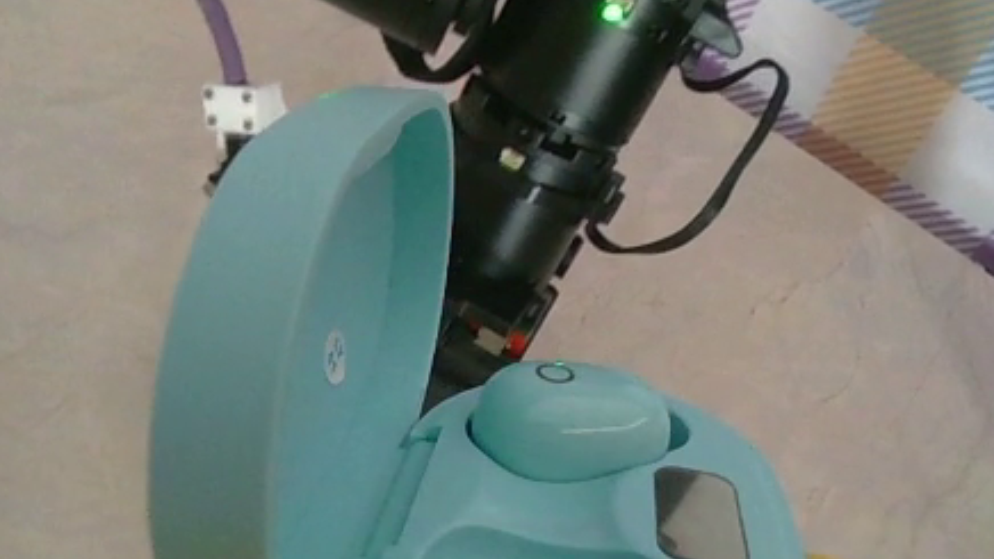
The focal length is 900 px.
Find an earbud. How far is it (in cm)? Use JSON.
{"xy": [559, 423], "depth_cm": 8.9}
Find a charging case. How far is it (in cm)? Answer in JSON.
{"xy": [559, 555], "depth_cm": 7.8}
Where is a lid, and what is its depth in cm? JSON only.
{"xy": [322, 188], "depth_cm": 6.2}
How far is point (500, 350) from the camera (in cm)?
28.7
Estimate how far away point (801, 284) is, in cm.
56.9
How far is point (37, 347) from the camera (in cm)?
35.8
